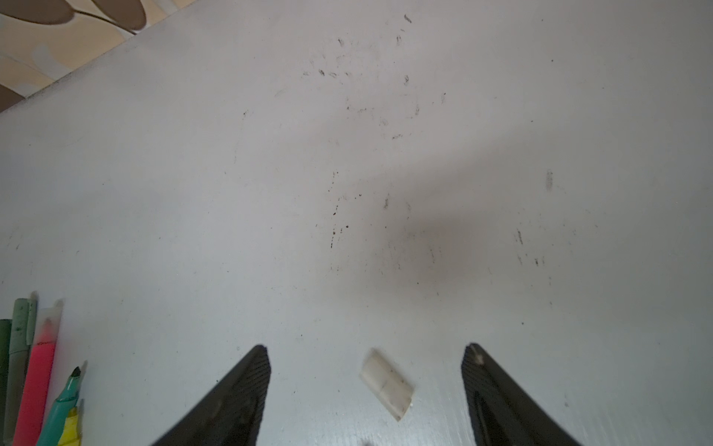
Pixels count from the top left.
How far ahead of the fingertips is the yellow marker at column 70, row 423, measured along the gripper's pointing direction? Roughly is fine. 7 cm ahead.
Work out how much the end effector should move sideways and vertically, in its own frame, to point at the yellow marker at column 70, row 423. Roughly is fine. It's 27 cm to the left and 18 cm down in the gripper's frame.
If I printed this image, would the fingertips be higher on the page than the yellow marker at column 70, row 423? Yes.
